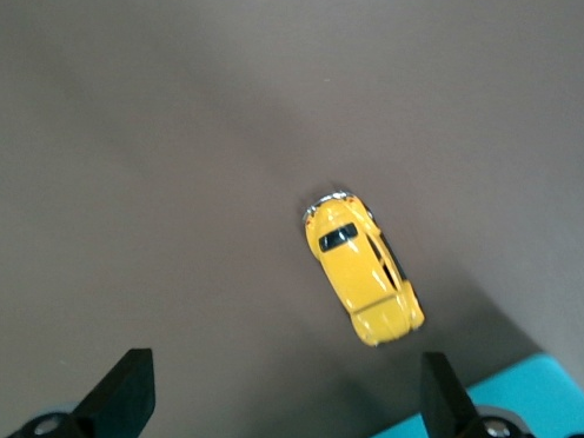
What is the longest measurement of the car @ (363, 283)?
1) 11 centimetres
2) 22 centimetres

1

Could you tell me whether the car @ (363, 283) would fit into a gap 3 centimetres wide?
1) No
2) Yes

1

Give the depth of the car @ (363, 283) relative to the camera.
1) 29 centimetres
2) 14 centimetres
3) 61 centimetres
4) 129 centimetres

1

